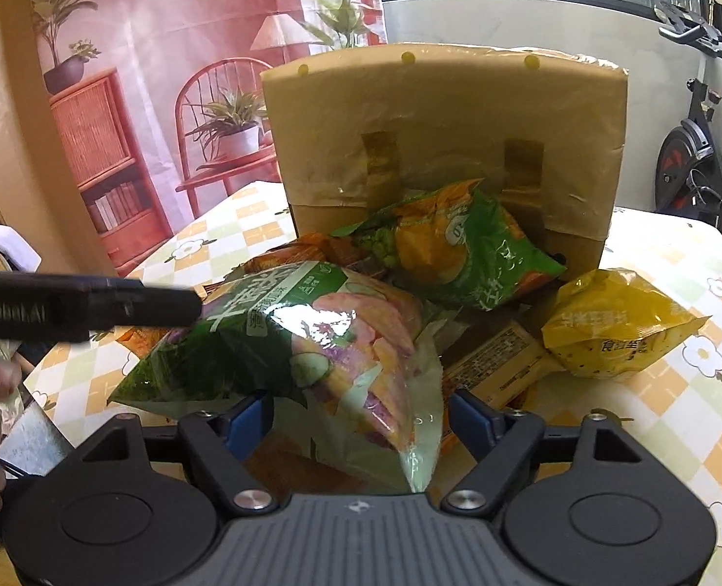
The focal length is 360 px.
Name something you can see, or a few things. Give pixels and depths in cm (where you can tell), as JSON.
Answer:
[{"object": "checked flower-pattern cloth", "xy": [679, 411]}, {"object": "yellow bag", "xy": [616, 323], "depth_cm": 17.9}, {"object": "taped cardboard box", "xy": [445, 128], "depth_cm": 24.1}, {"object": "exercise bike", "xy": [694, 153]}]

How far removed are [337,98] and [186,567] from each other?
11.71 inches

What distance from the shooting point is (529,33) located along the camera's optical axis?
1148 mm

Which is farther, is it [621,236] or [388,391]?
[621,236]

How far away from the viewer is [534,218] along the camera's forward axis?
9.86 inches

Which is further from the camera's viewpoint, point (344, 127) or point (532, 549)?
point (344, 127)

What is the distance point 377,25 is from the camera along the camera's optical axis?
46.45 inches

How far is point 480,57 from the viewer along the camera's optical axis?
0.646 feet

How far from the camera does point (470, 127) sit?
0.23 meters

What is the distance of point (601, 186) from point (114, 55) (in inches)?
44.58

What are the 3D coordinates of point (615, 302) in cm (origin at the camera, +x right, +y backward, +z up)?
(15.7, -18.5, -0.4)

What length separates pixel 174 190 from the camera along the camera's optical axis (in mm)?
981

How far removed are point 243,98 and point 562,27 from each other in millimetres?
1342

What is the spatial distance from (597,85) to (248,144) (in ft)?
3.64

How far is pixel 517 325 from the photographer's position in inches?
9.30

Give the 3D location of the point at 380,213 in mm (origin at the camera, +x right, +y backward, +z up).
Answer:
(13, -243, 54)

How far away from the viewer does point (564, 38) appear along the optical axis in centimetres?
109.2

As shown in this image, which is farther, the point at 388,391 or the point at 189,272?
the point at 189,272
